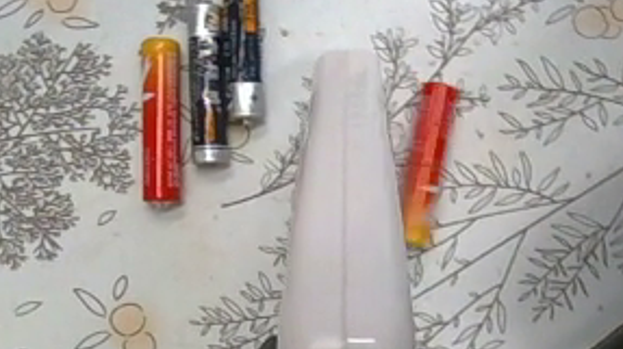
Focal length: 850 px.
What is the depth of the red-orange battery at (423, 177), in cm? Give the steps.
Real size: about 4.4 cm
Edge pixels: (411, 246), (441, 84)
Apparent size = sqrt((441 - 411)^2 + (246 - 84)^2) = 165 px
Depth = focal length * real size / apparent size = 850 * 4.4 / 165 = 22.7 cm
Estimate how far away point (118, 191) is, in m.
0.232
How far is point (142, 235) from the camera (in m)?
0.232
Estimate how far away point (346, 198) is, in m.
0.127
